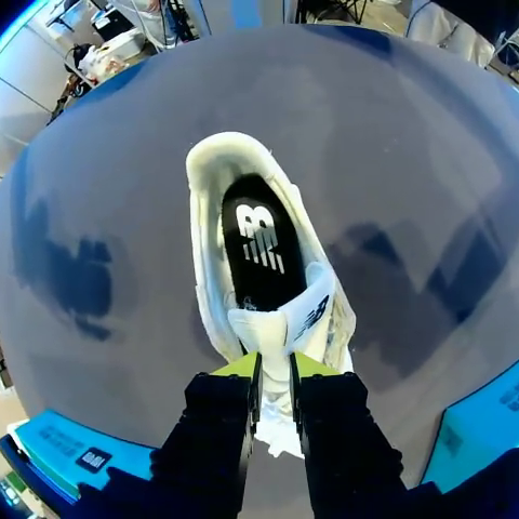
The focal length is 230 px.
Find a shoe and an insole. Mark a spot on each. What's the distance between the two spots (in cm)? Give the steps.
Shoe: at (275, 262), depth ≈ 17.5 cm
Insole: at (261, 240), depth ≈ 17.7 cm
Gap in the image plane ≈ 2.0 cm
Depth gap = 17.7 - 17.5 = 0.2 cm
Straight-line distance = sqrt(gap in the image plane^2 + depth gap^2) = sqrt(2.0^2 + 0.2^2) = 2.0 cm
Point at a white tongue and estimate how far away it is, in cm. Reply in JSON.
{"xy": [284, 335], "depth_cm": 10.7}
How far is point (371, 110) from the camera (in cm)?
21.6
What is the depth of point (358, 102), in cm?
21.7
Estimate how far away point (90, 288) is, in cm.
22.6
